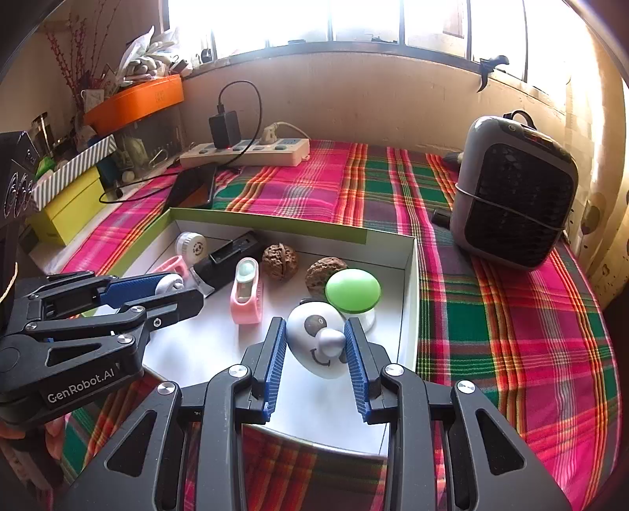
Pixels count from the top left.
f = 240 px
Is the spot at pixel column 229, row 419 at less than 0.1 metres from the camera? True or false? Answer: true
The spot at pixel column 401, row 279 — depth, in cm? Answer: 18.3 centimetres
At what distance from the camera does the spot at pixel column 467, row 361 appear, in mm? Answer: 131 millimetres
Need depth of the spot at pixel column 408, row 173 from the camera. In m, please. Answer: 0.330 metres
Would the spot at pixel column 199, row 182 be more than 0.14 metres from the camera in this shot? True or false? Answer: true
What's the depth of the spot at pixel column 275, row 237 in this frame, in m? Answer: 0.206 metres
